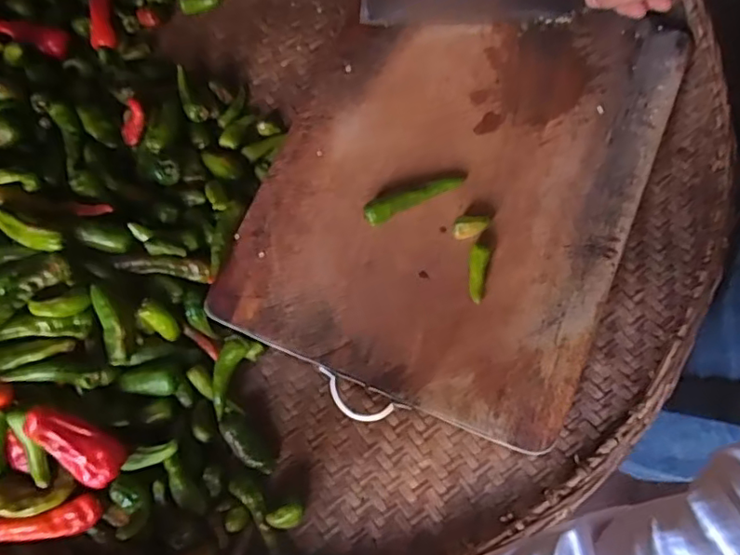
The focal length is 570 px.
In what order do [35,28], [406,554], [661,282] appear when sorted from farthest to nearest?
[35,28] → [661,282] → [406,554]

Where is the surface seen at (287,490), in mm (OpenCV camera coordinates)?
(-65, 167, 447)

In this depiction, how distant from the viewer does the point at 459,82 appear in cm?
49.3

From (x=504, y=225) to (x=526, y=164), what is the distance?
0.059 meters

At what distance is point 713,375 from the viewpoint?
1.561ft

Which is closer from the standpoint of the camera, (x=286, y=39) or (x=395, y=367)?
(x=395, y=367)

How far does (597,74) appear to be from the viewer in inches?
18.98

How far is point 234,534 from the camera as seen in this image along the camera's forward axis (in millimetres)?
434

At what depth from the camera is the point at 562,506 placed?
1.293 feet

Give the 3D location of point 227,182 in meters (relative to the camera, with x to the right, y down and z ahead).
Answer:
(-0.120, -0.081, 0.486)

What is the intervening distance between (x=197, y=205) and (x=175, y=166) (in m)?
0.036

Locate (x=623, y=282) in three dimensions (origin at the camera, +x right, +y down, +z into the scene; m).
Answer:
(0.215, 0.004, 0.474)

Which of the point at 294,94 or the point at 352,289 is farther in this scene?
the point at 294,94

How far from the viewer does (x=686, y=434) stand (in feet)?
1.720

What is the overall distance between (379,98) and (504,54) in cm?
11.5

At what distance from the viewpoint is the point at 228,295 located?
455 millimetres

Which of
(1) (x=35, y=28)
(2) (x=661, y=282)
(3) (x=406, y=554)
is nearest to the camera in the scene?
(3) (x=406, y=554)

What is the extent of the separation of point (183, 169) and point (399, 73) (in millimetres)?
204

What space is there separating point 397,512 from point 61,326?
0.288m

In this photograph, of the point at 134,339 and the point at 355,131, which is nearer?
the point at 134,339

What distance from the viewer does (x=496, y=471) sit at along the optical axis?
1.441ft

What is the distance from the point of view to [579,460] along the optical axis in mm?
414

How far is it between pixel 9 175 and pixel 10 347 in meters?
0.129
